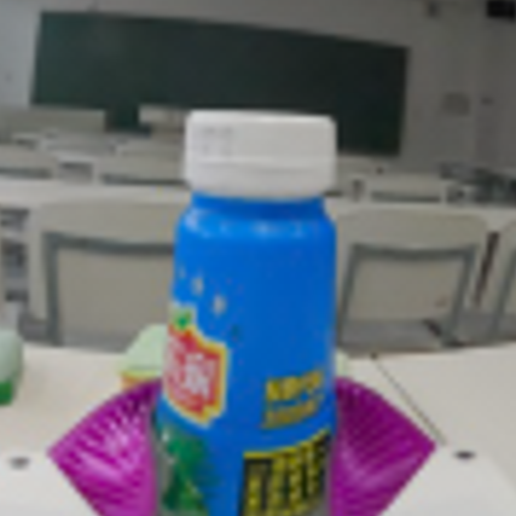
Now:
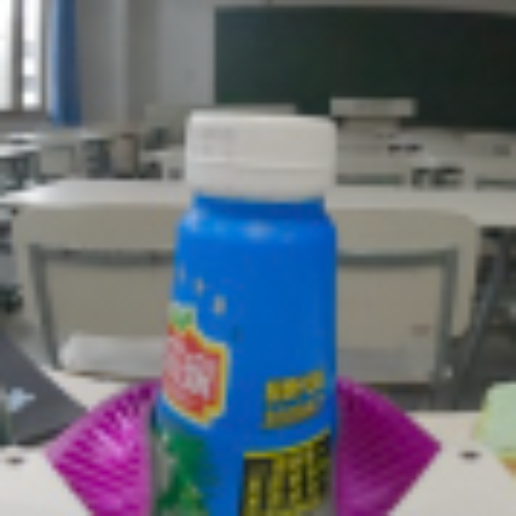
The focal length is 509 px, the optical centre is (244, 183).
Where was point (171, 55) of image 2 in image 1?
out of view
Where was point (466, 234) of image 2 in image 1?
hidden
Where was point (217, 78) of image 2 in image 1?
[35, 80]
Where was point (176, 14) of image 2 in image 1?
[3, 13]
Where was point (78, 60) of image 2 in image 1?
out of view
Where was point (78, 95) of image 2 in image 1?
out of view
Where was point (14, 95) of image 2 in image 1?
out of view
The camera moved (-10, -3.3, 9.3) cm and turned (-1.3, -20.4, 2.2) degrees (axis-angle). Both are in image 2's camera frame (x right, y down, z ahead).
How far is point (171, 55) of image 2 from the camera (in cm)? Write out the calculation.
Same point in image 1: out of view, so can't triangulate
Depth ~ 614.7 cm
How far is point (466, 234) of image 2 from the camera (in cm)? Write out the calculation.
Same point in image 1: hidden, so can't triangulate
Depth ~ 88.1 cm
